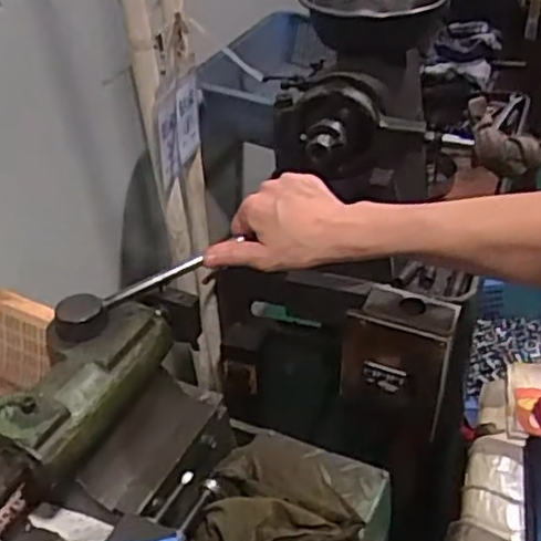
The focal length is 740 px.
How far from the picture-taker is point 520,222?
48.5cm

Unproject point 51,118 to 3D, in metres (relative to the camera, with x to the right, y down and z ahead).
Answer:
(-0.345, -0.239, 1.190)

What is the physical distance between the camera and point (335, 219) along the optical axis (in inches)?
21.13

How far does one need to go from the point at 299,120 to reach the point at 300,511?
43.0 cm

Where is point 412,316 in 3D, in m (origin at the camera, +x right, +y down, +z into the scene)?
(0.171, 0.056, 0.890)

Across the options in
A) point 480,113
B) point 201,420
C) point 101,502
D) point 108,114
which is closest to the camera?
point 101,502

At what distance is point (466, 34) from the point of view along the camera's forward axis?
1.046m

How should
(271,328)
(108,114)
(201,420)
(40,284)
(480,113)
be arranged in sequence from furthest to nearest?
1. (40,284)
2. (108,114)
3. (271,328)
4. (480,113)
5. (201,420)

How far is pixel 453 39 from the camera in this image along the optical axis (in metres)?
1.051

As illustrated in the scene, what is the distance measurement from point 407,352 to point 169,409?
365mm

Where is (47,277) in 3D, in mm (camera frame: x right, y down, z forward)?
(-413, 12, 1395)

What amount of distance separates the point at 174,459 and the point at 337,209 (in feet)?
0.770

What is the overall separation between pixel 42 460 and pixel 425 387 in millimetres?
540

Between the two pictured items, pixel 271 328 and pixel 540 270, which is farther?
pixel 271 328

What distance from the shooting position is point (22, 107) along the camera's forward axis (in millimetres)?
1150

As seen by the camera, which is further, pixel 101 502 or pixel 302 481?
pixel 302 481

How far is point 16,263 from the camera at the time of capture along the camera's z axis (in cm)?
135.4

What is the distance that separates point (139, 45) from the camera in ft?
2.426

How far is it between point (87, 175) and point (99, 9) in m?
0.310

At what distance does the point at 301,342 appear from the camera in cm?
105.6

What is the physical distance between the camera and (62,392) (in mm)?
517

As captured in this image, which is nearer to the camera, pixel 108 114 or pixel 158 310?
pixel 158 310

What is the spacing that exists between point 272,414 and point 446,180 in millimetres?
458
